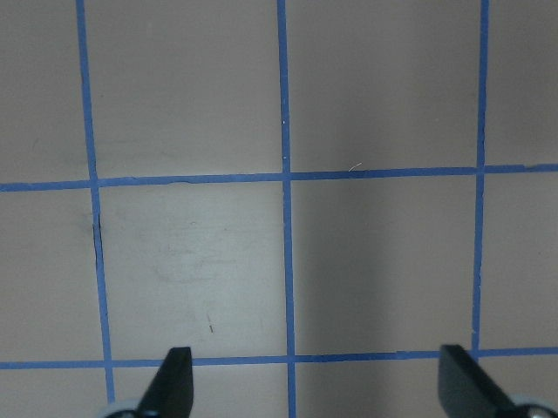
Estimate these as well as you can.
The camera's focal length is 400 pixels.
> Give me the depth of the surface at 10,162.
A: 171 cm B: 27 cm C: 93 cm D: 50 cm
D
> What's the depth of the surface at 52,268 in this frame?
A: 94 cm B: 52 cm
B
> What's the depth to the surface at 398,334?
A: 151 cm B: 53 cm C: 89 cm D: 31 cm
B
> I'm wondering how far the surface at 52,268 is from the surface at 363,389.
A: 87 cm B: 22 cm C: 176 cm D: 43 cm
D
> dist the surface at 398,334 to the surface at 97,215?
A: 41 cm B: 21 cm
A
